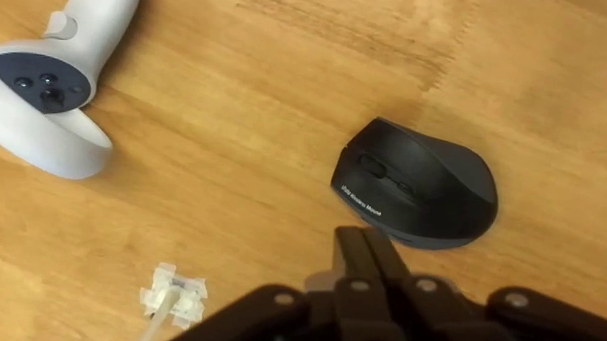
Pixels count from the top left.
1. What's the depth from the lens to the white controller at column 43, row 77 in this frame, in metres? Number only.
0.317
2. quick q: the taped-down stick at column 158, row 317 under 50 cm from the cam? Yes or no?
yes
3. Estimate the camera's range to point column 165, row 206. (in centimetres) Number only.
37.1
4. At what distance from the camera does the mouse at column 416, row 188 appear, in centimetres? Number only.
32.5
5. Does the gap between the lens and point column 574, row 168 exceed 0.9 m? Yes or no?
no
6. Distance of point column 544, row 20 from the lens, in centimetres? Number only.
33.7
